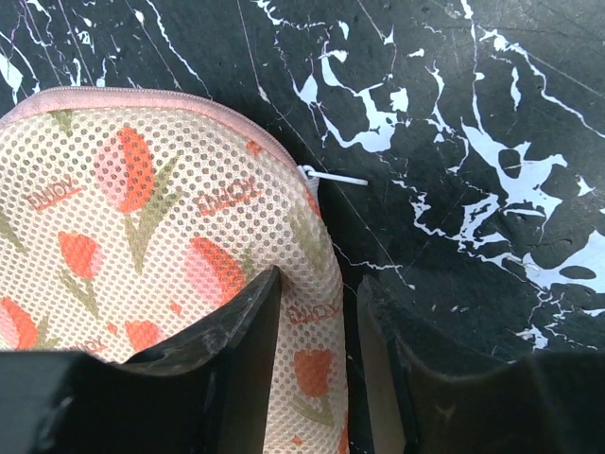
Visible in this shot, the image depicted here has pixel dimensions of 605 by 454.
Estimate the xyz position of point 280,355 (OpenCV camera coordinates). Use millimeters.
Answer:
(-8, 46, 147)

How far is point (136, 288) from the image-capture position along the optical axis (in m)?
0.15

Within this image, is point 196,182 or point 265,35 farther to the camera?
point 265,35

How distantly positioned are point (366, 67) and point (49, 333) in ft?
0.51

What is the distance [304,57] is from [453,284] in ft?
0.32

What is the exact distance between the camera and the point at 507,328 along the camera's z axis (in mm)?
145

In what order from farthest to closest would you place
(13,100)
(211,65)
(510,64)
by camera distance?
1. (13,100)
2. (211,65)
3. (510,64)

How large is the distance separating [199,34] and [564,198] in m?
0.14

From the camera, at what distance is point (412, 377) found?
2.40 inches

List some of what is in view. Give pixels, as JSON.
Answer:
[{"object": "printed mesh", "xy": [137, 236]}]

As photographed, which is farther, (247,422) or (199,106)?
(199,106)

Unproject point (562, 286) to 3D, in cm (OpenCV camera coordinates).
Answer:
(8.7, 2.0, 13.1)

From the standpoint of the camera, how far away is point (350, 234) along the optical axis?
16.1 centimetres

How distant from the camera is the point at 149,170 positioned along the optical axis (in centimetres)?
13.0

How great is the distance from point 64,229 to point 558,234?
16.5 centimetres

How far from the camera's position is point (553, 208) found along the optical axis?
12.6 cm

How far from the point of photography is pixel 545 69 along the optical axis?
4.53 inches

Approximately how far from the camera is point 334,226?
0.16 meters
